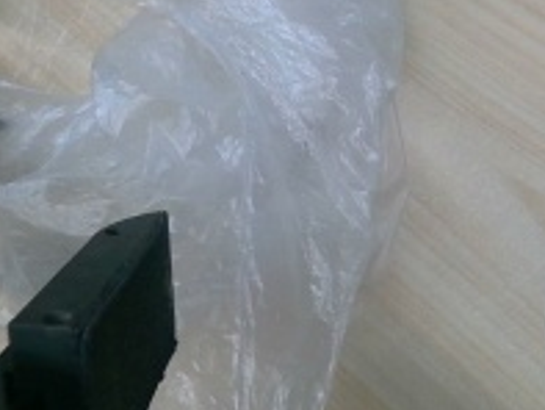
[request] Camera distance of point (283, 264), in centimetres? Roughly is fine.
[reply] Roughly 17 cm.
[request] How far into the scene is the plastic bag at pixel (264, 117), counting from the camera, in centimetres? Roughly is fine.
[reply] Roughly 18 cm.
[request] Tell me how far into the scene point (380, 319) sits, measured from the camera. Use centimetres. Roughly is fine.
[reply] Roughly 16 cm.
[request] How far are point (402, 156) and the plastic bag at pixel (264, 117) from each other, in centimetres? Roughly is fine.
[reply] Roughly 4 cm.
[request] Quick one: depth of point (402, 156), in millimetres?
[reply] Roughly 173 mm.
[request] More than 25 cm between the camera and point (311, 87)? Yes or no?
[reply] No.
